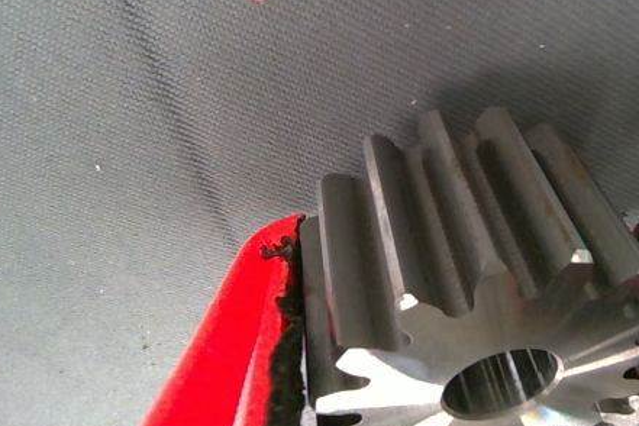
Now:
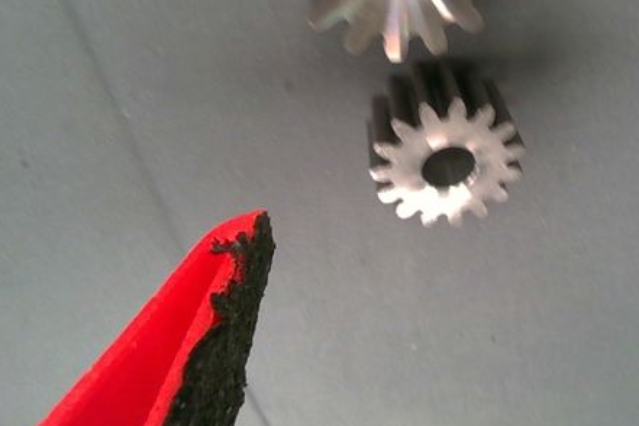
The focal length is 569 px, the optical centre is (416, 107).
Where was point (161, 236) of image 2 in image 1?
hidden
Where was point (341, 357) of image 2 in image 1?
out of view
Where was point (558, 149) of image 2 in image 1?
out of view
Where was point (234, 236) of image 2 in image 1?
on the gripper
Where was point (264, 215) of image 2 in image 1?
on the gripper
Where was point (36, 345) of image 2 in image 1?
out of view
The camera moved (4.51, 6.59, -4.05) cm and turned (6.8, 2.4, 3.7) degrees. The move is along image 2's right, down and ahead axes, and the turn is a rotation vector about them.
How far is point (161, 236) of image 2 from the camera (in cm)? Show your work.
Same point in image 1: hidden, so can't triangulate
Depth ≈ 19.2 cm
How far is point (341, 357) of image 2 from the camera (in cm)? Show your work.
Same point in image 1: out of view, so can't triangulate
Depth ≈ 23.8 cm
